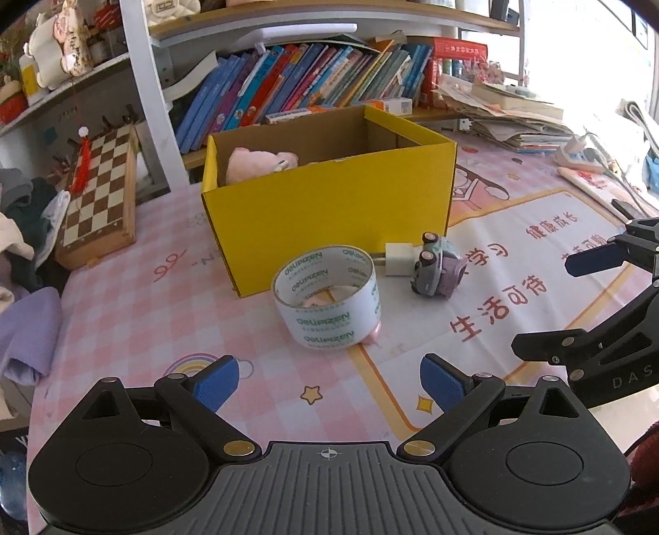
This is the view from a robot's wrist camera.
**Question:** Could you estimate how far the yellow cardboard box near <329, 210> is from the camera? No need to be exact. Spell it out.
**Answer:** two hundred sixty-three millimetres

**Question:** Tell me the distance from the camera to the white charger plug near <398, 259>. No need to be exact. Spell it out.
**Answer:** two hundred eighty-seven millimetres

**Question:** Looking at this photo, what's the depth of the spot at <137, 259>? No need to be exact. Spell it out.
**Answer:** three hundred seventy millimetres

**Question:** Which object has the greater depth, the pink plush toy near <258, 163> or the chessboard near <98, 193>?
**Answer:** the chessboard

**Question:** Along the viewing direction, how far away is the toy car near <436, 268>? No need to be exact. Spell it out.
**Answer:** two hundred fifty-two millimetres

**Question:** Measure how far the yellow cardboard box near <329, 210> and the pink plush toy near <258, 163> are from each other. No need to be exact. Spell it out.
**Answer:** one hundred eight millimetres

**Question:** What is the depth value of the spot at <473, 221>? No need to be exact. Spell it out.
**Answer:** three hundred sixty-one millimetres

